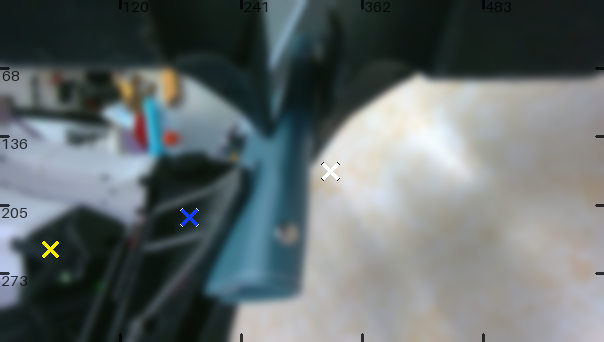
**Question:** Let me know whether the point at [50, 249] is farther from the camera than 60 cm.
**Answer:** no

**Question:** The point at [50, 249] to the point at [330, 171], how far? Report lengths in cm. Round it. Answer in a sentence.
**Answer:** My estimate is 26 cm.

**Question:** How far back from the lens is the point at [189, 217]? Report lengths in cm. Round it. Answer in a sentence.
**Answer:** It's roughly 18 cm from the lens.

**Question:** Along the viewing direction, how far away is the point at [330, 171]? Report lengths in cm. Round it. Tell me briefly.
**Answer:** About 35 cm.

